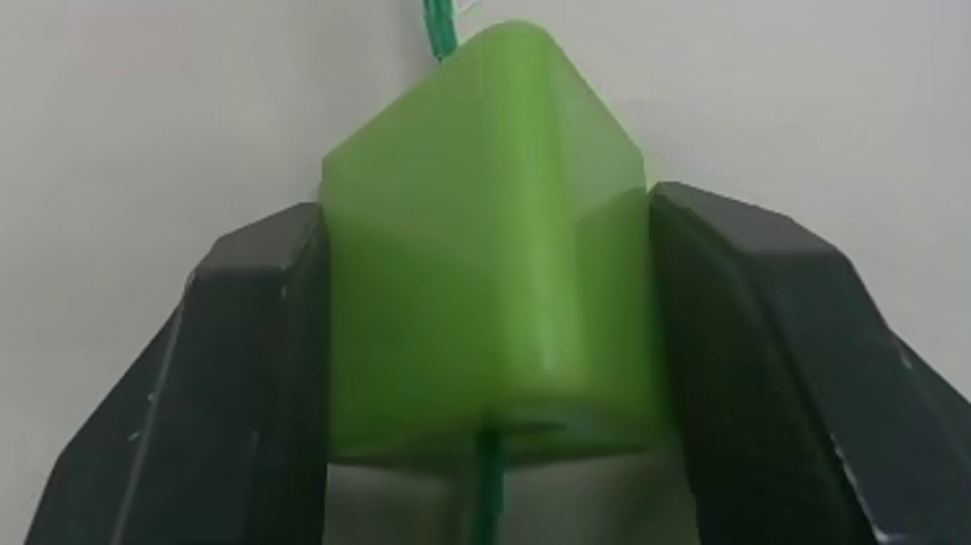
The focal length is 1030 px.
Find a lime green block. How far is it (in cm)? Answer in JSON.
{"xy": [486, 250], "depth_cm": 7.9}
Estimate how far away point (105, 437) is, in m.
0.069
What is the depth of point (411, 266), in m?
0.085
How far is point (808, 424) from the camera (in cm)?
6.3
